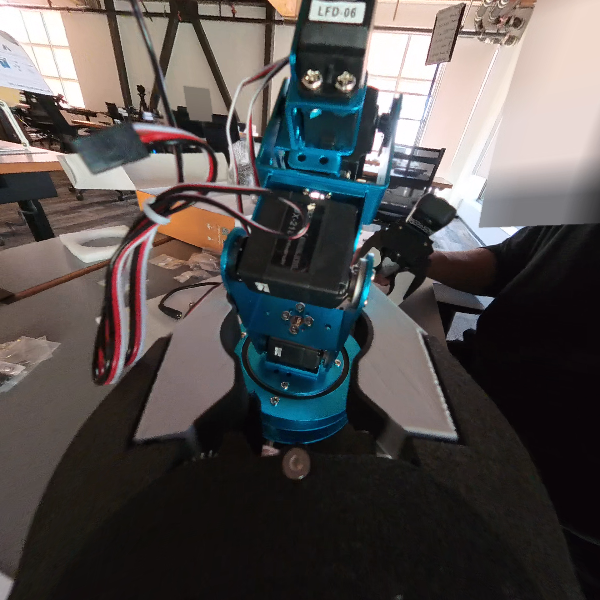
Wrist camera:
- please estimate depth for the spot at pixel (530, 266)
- About 35.1 cm from the camera.
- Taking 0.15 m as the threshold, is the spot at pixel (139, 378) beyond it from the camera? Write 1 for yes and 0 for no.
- 0
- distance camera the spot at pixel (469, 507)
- 4.6 cm, roughly.
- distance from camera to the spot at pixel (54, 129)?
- Somewhere near 331.9 cm.
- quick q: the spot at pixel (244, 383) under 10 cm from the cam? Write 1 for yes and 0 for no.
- 1
